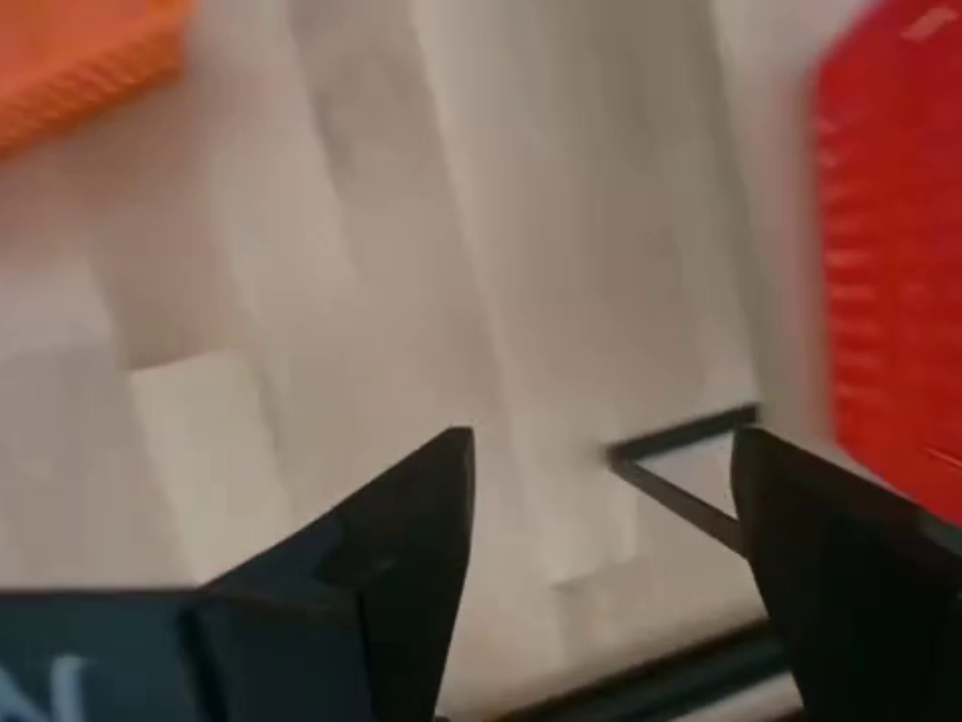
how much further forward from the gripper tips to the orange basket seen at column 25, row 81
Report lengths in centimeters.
That'd be 12 cm.
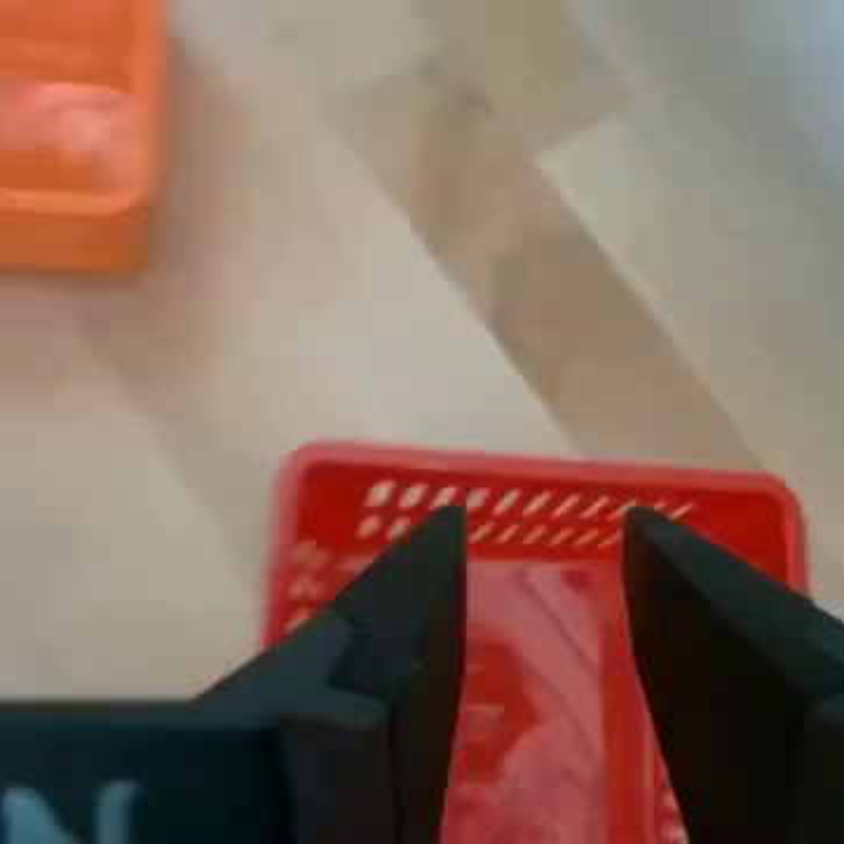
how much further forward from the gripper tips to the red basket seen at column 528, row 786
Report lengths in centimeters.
That'd be 5 cm.
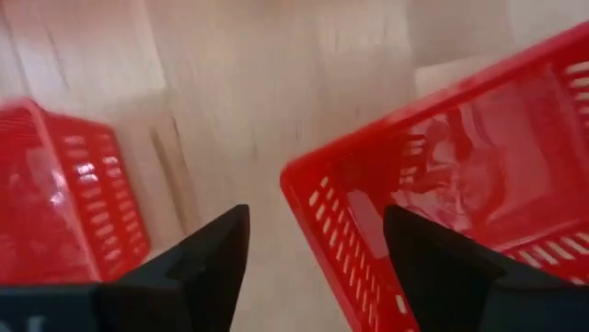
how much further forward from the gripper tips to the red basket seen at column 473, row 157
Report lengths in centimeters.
That'd be 6 cm.
